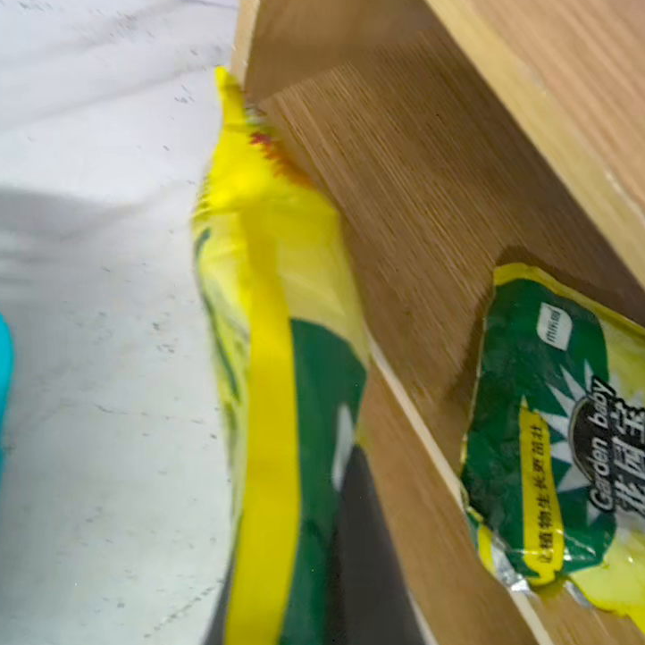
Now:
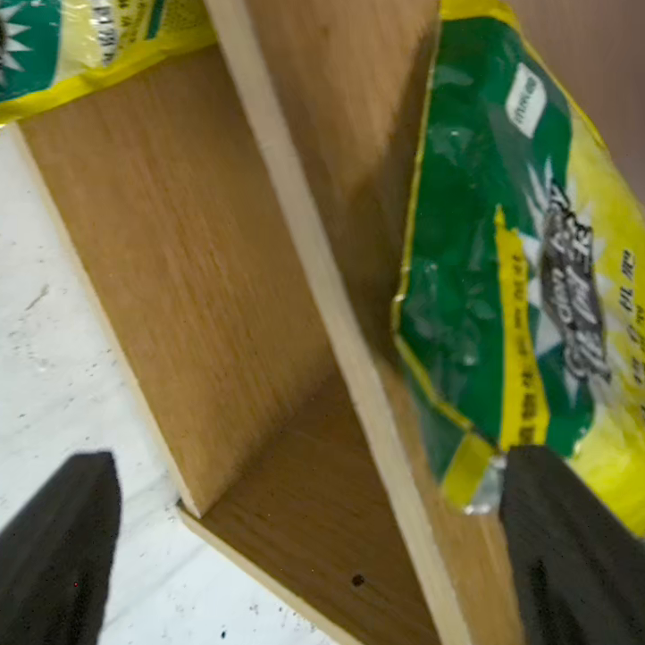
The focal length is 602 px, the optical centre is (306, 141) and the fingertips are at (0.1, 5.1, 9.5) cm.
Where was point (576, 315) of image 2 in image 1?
[618, 471]
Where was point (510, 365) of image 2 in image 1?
[528, 493]
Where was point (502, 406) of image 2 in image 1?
[523, 518]
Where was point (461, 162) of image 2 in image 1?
[500, 372]
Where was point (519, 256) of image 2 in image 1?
[539, 427]
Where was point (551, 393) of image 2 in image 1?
[567, 514]
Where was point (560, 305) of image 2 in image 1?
[597, 463]
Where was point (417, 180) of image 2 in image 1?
[476, 387]
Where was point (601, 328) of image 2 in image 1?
out of view
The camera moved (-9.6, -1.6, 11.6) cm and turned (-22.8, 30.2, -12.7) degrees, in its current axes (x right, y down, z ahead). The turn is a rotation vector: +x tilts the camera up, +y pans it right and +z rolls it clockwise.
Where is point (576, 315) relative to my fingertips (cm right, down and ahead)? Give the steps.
In image 1: (618, 471)
Lens distortion: small
Corrected for the turn = (618, 471) rotated by (22.8, -30.2, 12.7) degrees = (221, 202)
Parallax in x = 221 - 576 = -355 px
Pixels from centre = 221 - 306 = -85 px
Depth = (focal length × move right - pixels from centre × move ahead) / parallax = (602 × (-9.6) - (-85) × 11.6) / (-355) = (-5779.2 - (-986)) / (-355) = -4793.2 / (-355) = 13.5 cm
Right of the camera ≈ 6.1 cm
Down from the camera ≈ 3.6 cm
Offset = (right, down, depth) - fingertips = (6.1, 3.6, 13.5) - (0.1, 5.1, 9.5) = (6.0, -1.5, 4.0) cm
Would closing now pinch that exact spot? no
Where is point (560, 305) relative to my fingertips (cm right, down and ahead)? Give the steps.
In image 1: (597, 463)
Lens distortion: small
Corrected for the turn = (597, 463) rotated by (22.8, -30.2, 12.7) degrees = (207, 195)
Parallax in x = 207 - 560 = -353 px
Pixels from centre = 207 - 306 = -99 px
Depth = (focal length × move right - pixels from centre × move ahead) / parallax = (602 × (-9.6) - (-99) × 11.6) / (-353) = (-5779.2 - (-1148.4)) / (-353) = -4630.8 / (-353) = 13.1 cm
Right of the camera ≈ 5.5 cm
Down from the camera ≈ 3.3 cm
Offset = (right, down, depth) - fingertips = (5.5, 3.3, 13.1) - (0.1, 5.1, 9.5) = (5.4, -1.8, 3.6) cm
Would closing now pinch that exact spot? no
